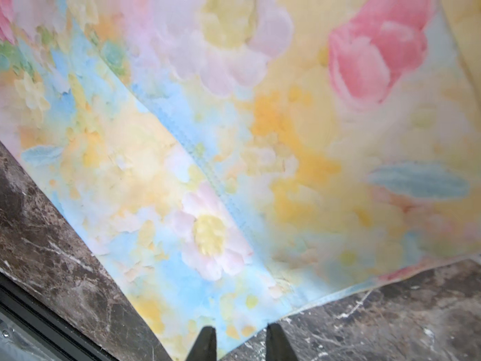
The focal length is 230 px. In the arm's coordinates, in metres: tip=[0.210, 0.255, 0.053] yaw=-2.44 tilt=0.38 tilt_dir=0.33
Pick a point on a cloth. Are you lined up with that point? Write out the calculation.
Cloth: at (261, 148)
Where the gripper would land: (266, 276)
Offset right in the picture ≈ -0.004 m
Offset up in the picture ≈ 0.066 m
Picture right, in the arm's axes = (cos(yaw), sin(yaw)) = (cos(-2.44), sin(-2.44)) = (-0.764, -0.645)
Picture up, in the arm's axes = (-sin(yaw), cos(yaw)) = (0.645, -0.764)
Move = offset right × picture right + offset up × picture up = -0.004 × (-0.764, -0.645) + 0.066 × (0.645, -0.764) = (0.046, -0.048) m
Target = tip + move = (0.210, 0.255) + (0.046, -0.048) = (0.256, 0.207) m
Distance to move = √(0.046² + (-0.048)²) = 0.066 m
Lined up (within 0.02 m)? 0.066 ≥ 0.02, so no
